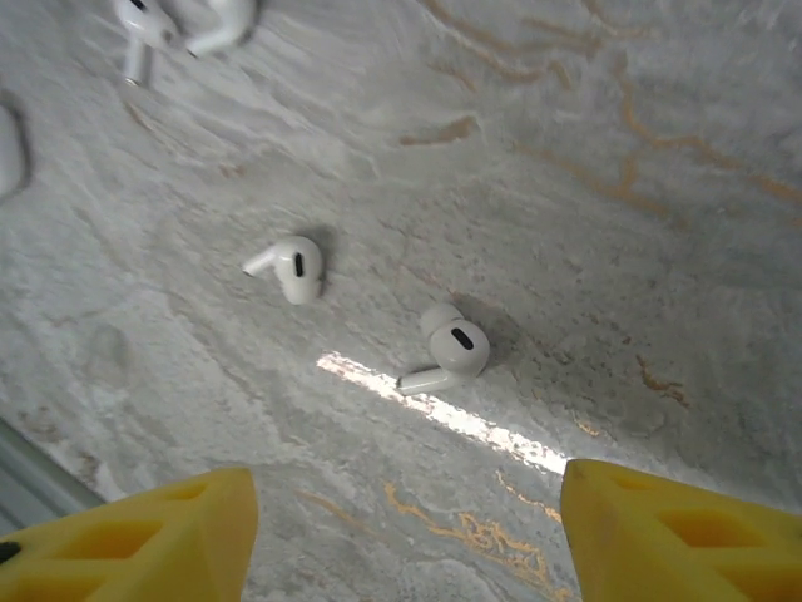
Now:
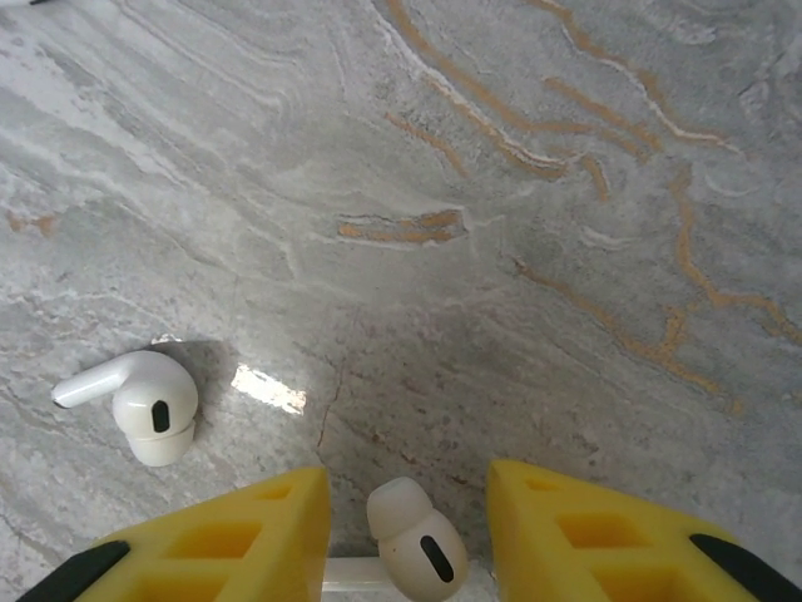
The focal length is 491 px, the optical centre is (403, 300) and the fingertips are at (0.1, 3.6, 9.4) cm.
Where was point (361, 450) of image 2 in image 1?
[422, 290]
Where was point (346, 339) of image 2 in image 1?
[409, 213]
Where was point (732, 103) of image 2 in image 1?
[650, 4]
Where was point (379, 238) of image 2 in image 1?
[425, 143]
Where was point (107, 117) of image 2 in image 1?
[272, 99]
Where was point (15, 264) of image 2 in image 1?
[225, 196]
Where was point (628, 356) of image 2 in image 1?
[596, 197]
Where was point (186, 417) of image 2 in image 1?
[315, 271]
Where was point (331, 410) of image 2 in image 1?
[402, 264]
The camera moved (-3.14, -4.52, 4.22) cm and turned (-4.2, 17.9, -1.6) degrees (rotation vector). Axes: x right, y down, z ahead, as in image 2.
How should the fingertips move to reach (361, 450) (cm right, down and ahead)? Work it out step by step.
Same point in image 1: (422, 290)
Lens distortion: small
Corrected for the turn = (422, 290) rotated by (4.2, -17.9, 1.6) degrees = (266, 251)
Shift in y = 251 - 450 = -199 px
Pixels from centre = 251 - 300 = -49 px
Depth = (focal length * move down - pixels from centre * move ahead) / shift = (491 * (-4.52) - (-49) * 4.22) / (-199) = (-2219.32 - (-206.78)) / (-199) = -2012.54 / (-199) = 10.1 cm
Right of the camera = (x - centre x) * depth / focal length = (361 - 403) * 10.1 / 491 = -0.9 cm
Down from the camera = (y - centre y) * depth / focal length = (450 - 300) * 10.1 / 491 = 3.1 cm
From the fingertips = (right, down, depth) - fingertips = (-0.9, 3.1, 10.1) - (0.1, 3.6, 9.4) = (-1.0, -0.5, 0.7) cm
Is that point where the fingertips would close? maybe
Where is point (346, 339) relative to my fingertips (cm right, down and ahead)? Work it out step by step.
Same point in image 1: (409, 213)
Lens distortion: small
Corrected for the turn = (409, 213) rotated by (4.2, -17.9, 1.6) degrees = (253, 168)
Shift in y = 168 - 339 = -171 px
Pixels from centre = 168 - 300 = -132 px
Depth = (focal length * move down - pixels from centre * move ahead) / shift = (491 * (-4.52) - (-132) * 4.22) / (-171) = (-2219.32 - (-557.04)) / (-171) = -1662.28 / (-171) = 9.7 cm
Right of the camera = (x - centre x) * depth / focal length = (346 - 403) * 9.7 / 491 = -1.1 cm
Down from the camera = (y - centre y) * depth / focal length = (339 - 300) * 9.7 / 491 = 0.8 cm
From the fingertips = (right, down, depth) - fingertips = (-1.1, 0.8, 9.7) - (0.1, 3.6, 9.4) = (-1.2, -2.8, 0.3) cm
Is that point where the fingertips would close? no
